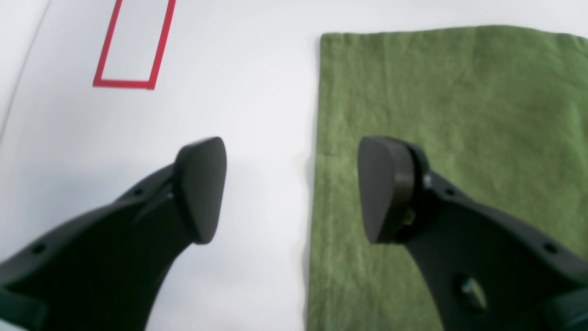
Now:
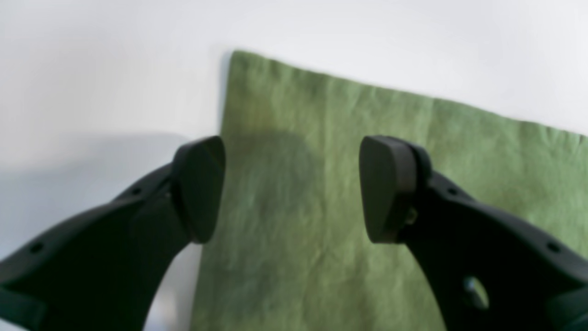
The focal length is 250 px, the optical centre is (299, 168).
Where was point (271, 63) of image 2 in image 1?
[345, 36]
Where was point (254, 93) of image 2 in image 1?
[336, 56]
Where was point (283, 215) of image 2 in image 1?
[361, 125]
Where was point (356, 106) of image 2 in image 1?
[408, 47]
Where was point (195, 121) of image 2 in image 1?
[304, 80]
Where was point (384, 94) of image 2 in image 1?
[430, 33]
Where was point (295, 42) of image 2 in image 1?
[360, 18]
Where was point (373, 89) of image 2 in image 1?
[420, 33]
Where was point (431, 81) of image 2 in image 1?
[473, 13]
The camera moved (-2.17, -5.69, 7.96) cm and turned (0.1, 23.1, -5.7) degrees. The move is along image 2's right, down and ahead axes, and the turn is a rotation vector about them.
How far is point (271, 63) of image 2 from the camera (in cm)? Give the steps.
Same point in image 1: (345, 36)
Lens distortion: small
Corrected for the turn = (345, 36) rotated by (-0.1, -23.1, 5.7) degrees = (256, 37)
Parallax in y = 37 - 63 = -26 px
Pixels from centre = 37 - 168 = -131 px
Depth = (focal length × move down - pixels from centre × move ahead) / parallax = (250 × (-5.69) - (-131) × 7.96) / (-26) = (-1422.5 - (-1042.76)) / (-26) = -379.74 / (-26) = 14.6 cm
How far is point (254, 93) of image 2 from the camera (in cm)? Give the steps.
Same point in image 1: (336, 56)
Lens distortion: small
Corrected for the turn = (336, 56) rotated by (-0.1, -23.1, 5.7) degrees = (245, 54)
Parallax in y = 54 - 93 = -39 px
Pixels from centre = 54 - 168 = -114 px
Depth = (focal length × move down - pixels from centre × move ahead) / parallax = (250 × (-5.69) - (-114) × 7.96) / (-39) = (-1422.5 - (-907.44)) / (-39) = -515.06 / (-39) = 13.2 cm
